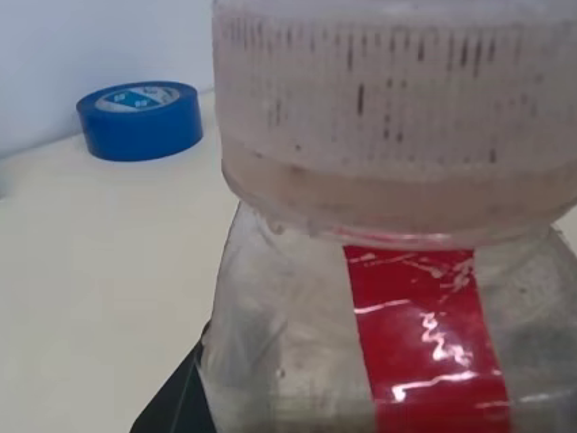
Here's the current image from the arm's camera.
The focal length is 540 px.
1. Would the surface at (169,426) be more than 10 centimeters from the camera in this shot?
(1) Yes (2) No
2
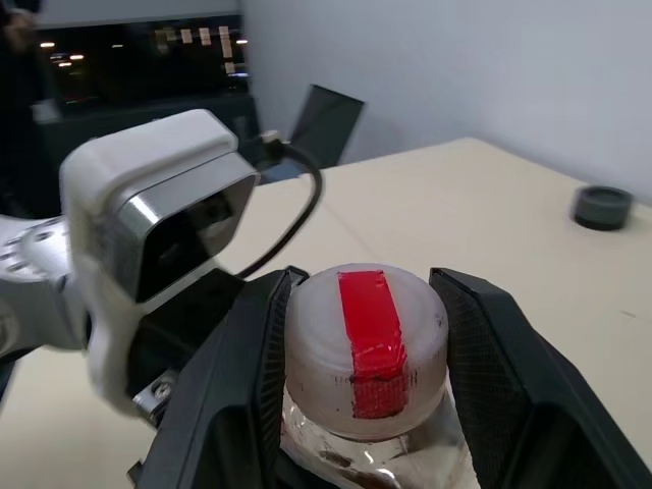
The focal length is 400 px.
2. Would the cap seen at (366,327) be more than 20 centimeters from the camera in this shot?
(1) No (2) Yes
1
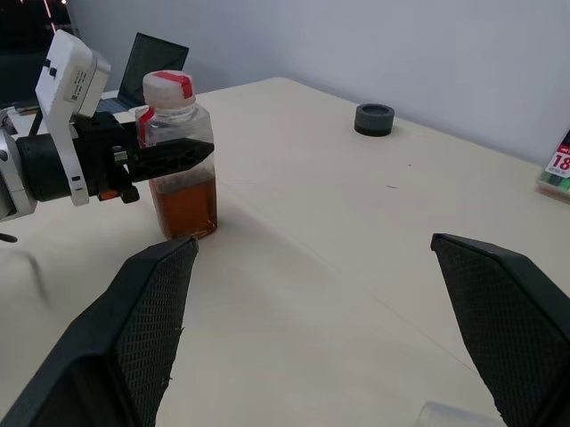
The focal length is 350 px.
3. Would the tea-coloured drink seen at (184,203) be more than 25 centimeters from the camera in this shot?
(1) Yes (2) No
1
